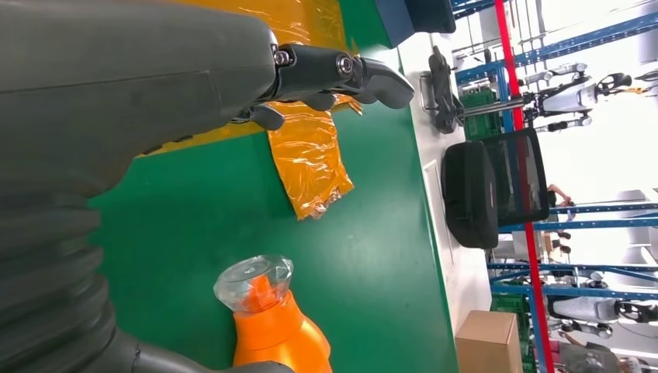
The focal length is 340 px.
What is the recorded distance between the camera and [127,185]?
0.213 meters

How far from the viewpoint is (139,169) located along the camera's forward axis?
0.220 meters

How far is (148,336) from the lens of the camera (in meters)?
0.212

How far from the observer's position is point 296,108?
1.174 ft
